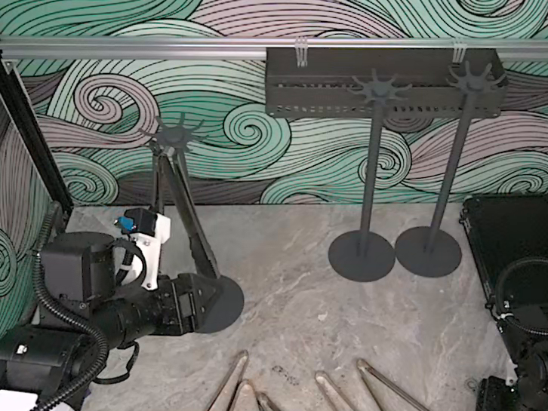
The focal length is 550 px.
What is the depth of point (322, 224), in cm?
121.0
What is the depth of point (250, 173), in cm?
121.1
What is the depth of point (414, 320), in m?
1.05
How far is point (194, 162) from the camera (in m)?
1.20
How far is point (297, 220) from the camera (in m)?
1.22
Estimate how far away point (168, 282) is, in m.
0.60
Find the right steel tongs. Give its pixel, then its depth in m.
(325, 397), 0.942 m
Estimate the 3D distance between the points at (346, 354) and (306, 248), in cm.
26.3
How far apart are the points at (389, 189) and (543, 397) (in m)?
0.65
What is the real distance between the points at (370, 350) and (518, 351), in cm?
32.3
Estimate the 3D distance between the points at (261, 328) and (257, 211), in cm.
31.3
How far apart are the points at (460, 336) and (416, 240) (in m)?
0.24
